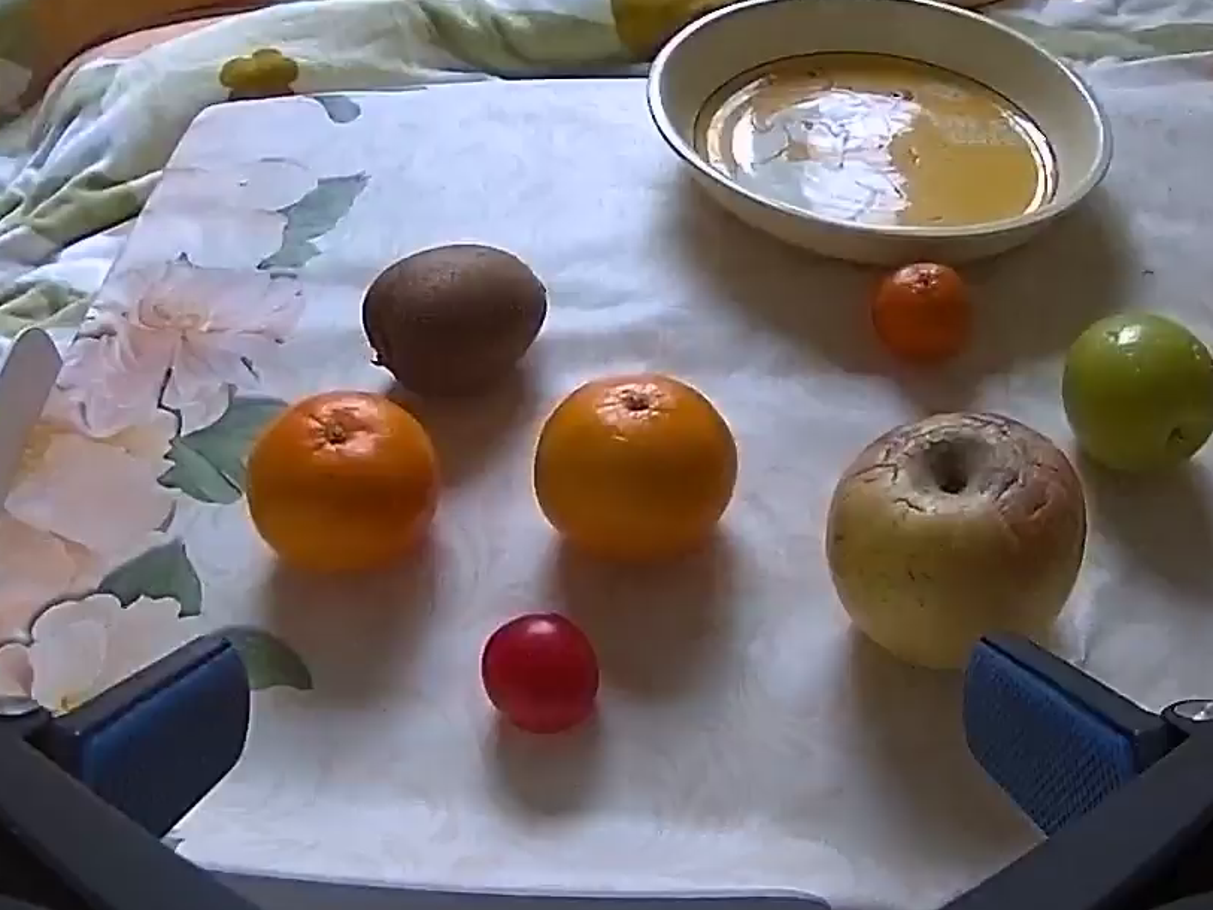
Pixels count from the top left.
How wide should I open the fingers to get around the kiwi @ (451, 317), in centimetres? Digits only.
6.2

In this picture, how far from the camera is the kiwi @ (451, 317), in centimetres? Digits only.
36.3

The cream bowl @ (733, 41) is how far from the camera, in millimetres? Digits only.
503

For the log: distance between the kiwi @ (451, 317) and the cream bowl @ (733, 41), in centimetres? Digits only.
22.7

